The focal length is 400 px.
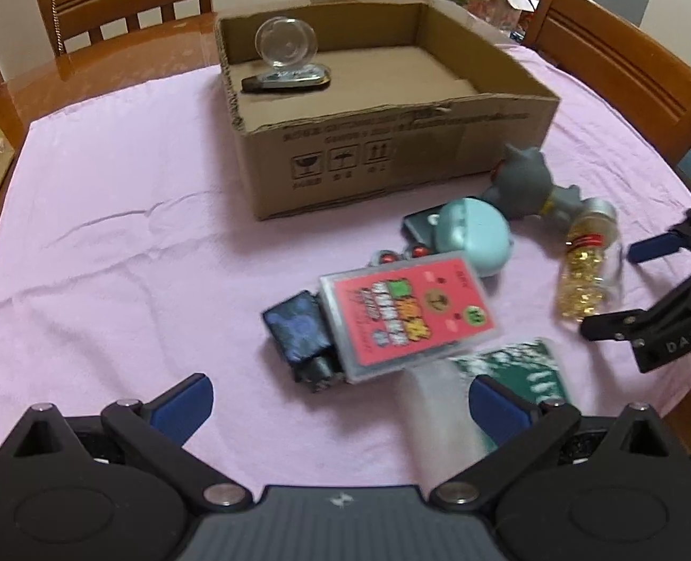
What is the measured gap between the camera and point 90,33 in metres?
0.594

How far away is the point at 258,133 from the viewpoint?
208 mm

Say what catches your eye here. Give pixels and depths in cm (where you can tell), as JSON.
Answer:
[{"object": "pink card box", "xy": [410, 315], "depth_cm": 19.1}, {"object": "green label", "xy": [516, 368], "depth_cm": 17.6}, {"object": "cardboard box", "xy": [399, 150], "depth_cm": 25.8}, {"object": "pink cloth", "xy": [134, 225], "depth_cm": 26.2}, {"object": "dark blue pouch", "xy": [298, 336], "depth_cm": 19.5}, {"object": "clear glass ornament", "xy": [286, 47]}]

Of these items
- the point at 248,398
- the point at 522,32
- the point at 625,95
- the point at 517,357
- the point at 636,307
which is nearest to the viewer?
the point at 517,357

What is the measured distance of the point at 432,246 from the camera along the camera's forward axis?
0.255 m

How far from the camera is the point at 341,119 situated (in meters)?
0.220

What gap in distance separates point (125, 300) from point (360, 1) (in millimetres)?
396

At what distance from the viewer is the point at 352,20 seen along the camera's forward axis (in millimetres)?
388

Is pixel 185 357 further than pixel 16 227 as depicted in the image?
No

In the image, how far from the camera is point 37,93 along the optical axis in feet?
1.284

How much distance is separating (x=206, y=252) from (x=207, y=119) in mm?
162

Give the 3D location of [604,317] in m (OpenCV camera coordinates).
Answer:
(0.166, 0.023, 0.214)

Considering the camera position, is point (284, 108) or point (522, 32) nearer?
point (284, 108)

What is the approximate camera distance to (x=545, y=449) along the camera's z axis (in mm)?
70

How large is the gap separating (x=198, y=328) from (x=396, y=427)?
4.98 inches

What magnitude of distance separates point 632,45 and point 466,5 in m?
3.056

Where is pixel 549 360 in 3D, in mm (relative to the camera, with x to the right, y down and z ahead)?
(104, 40, 180)

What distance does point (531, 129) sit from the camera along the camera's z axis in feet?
0.912
